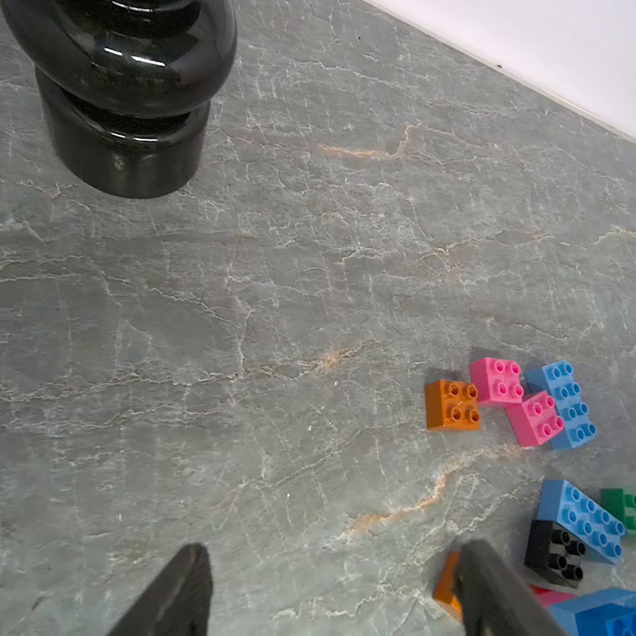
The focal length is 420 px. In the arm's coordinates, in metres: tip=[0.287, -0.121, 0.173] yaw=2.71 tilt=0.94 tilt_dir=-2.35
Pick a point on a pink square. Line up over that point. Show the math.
Pink square: at (494, 373)
Spot straight below the gripper: (203, 534)
Offset right in the image ~ 0.204 m
Offset up in the image ~ 0.103 m
Image right, in the arm's axes = (cos(yaw), sin(yaw)) = (cos(2.71), sin(2.71)) = (-0.908, 0.418)
Image up, in the arm's axes = (-sin(yaw), cos(yaw)) = (-0.418, -0.908)
Move = offset right * image right + offset up * image up = 0.204 * (-0.908, 0.418) + 0.103 * (-0.418, -0.908) = (-0.228, -0.008) m
New position = tip + move = (0.287, -0.121) + (-0.228, -0.008) = (0.059, -0.129) m
Length of the move = sqrt((-0.228)**2 + (-0.008)**2) = 0.228 m
Lined up before the move (within 0.02 m)? 0.228 >= 0.02, so no
